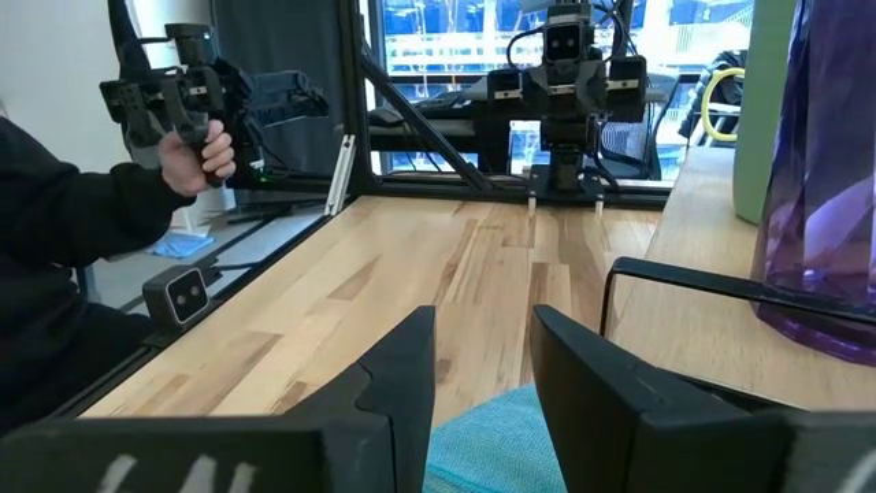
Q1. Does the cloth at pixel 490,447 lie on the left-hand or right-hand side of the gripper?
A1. right

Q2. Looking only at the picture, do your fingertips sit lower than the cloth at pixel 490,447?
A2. no

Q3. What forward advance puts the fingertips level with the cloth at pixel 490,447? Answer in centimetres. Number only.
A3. 10.3

